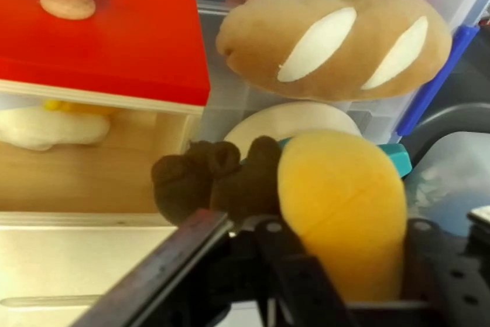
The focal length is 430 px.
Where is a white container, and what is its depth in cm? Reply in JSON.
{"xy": [287, 121], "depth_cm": 28.8}
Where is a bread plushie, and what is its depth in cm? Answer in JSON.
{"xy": [333, 41], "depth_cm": 21.3}
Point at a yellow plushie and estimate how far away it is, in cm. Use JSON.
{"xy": [345, 188], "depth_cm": 13.1}
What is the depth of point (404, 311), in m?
0.093
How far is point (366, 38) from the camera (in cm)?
21.6
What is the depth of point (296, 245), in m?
0.118
